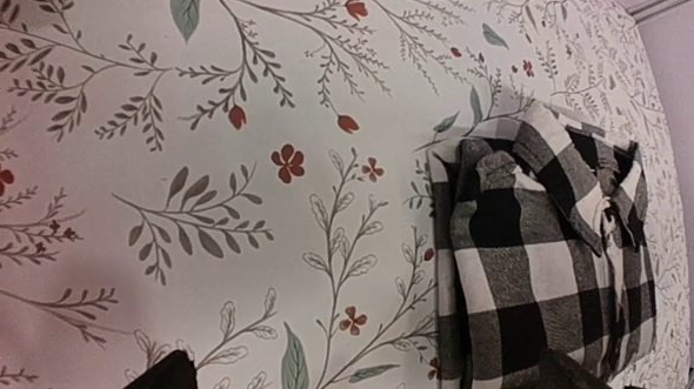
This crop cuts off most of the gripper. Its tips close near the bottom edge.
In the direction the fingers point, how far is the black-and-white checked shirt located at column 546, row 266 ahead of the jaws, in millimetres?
111
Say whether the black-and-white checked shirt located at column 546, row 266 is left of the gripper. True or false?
false
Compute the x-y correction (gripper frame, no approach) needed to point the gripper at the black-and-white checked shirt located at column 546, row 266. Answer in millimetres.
right: 106 / down: 54
